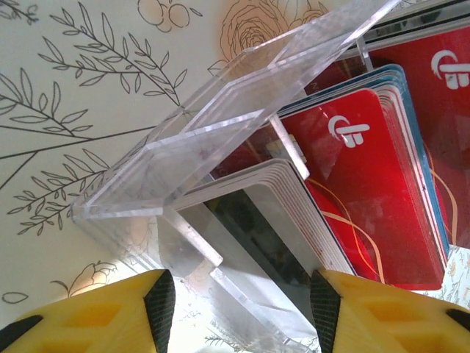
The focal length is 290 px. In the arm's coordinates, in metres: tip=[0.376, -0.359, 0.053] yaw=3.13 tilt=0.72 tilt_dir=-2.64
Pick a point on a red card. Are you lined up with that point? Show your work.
Red card: pixel (363, 198)
Where the gripper would land if lowered vertically: (228, 272)
Offset right in the image ≈ 0.036 m
Offset up in the image ≈ 0.025 m
Image right, in the arm's axes = (cos(yaw), sin(yaw)) = (cos(3.13), sin(3.13)) = (-1.000, 0.012)
Image up, in the arm's axes = (-sin(yaw), cos(yaw)) = (-0.012, -1.000)
Move = offset right × image right + offset up × image up = 0.036 × (-1.000, 0.012) + 0.025 × (-0.012, -1.000) = (-0.036, -0.025) m
Goal = tip + move = (0.376, -0.359) + (-0.036, -0.025) = (0.340, -0.384) m
Length of the move = √((-0.036)² + (-0.025)²) = 0.044 m
Lined up (within 0.02 m)? 0.044 ≥ 0.02, so no
